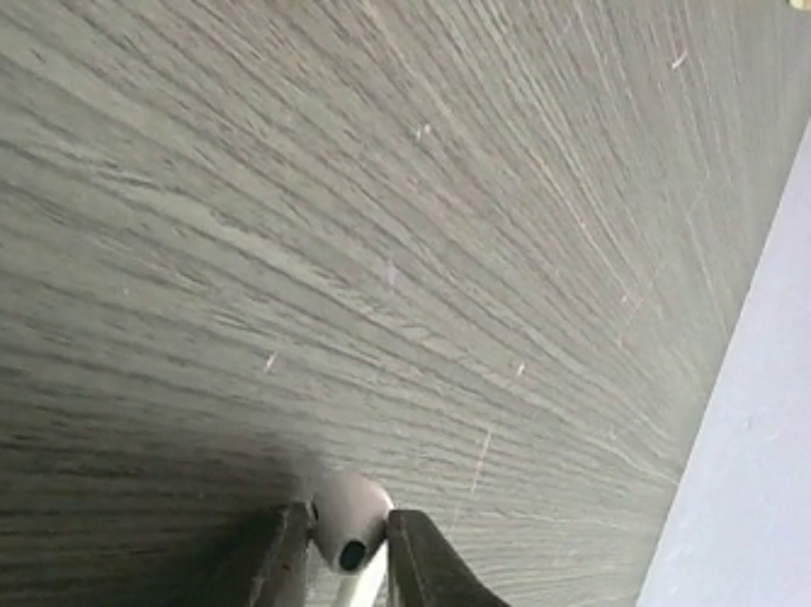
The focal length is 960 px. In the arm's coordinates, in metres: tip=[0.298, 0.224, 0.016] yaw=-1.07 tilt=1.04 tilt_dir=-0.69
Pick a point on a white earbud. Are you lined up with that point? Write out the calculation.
White earbud: at (348, 520)
Where the gripper would land if lowered straight down: (339, 528)
Gap right in the picture ~ 0.000 m
Gap up in the picture ~ 0.001 m
Picture right, in the arm's axes = (cos(yaw), sin(yaw)) = (cos(-1.07), sin(-1.07)) = (0.480, -0.877)
Picture up, in the arm's axes = (-sin(yaw), cos(yaw)) = (0.877, 0.480)
Move = gap right * picture right + gap up * picture up = 0.000 * (0.480, -0.877) + 0.001 * (0.877, 0.480) = (0.001, 0.000) m
Target = tip + move = (0.298, 0.224) + (0.001, 0.000) = (0.299, 0.224) m
Distance to move = sqrt(0.001**2 + 0.000**2) = 0.001 m
Lined up (within 0.02 m)? 0.001 < 0.02, so yes
